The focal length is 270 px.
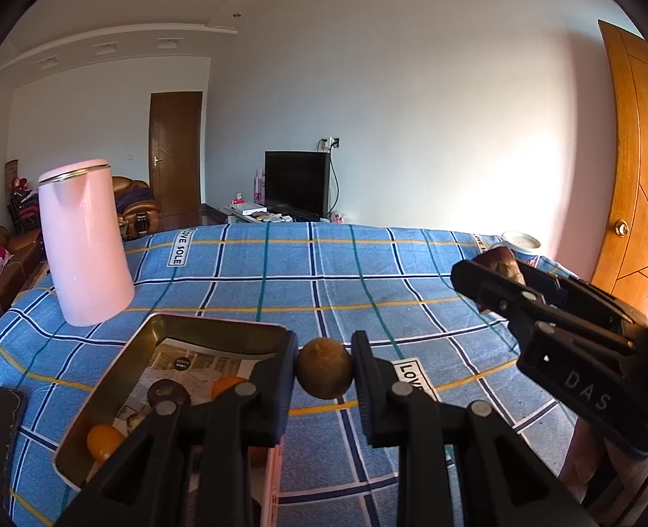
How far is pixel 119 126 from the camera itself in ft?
8.497

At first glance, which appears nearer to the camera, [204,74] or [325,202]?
[325,202]

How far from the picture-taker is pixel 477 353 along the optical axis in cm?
26.4

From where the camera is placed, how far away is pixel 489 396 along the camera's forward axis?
20.4 centimetres

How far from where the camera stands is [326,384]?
3.87 inches

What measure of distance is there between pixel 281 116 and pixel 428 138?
4.681 ft

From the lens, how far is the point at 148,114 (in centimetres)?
286.8

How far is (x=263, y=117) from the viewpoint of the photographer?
2.291m

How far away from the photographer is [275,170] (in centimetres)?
198.8

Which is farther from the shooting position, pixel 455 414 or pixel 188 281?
pixel 188 281

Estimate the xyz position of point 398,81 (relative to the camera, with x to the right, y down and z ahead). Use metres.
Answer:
(0.427, -1.048, 1.208)

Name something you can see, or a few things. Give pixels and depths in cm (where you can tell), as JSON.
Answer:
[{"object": "metal tray", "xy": [158, 326], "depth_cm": 23.4}, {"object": "dark round fruit", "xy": [167, 391], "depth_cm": 16.9}, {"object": "chunk", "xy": [502, 261], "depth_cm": 11.7}, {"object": "tall pink kettle", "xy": [85, 244]}, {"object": "wooden door", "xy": [629, 170]}, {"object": "small round brown fruit", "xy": [325, 374], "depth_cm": 9.9}]

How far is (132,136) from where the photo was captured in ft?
9.251

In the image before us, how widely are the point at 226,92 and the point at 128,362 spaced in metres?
3.770

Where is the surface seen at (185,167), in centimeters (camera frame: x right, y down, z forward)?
(-224.3, -157.4, 367.6)

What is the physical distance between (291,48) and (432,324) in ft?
8.215

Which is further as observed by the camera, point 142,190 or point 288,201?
point 142,190

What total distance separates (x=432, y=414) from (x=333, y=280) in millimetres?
352
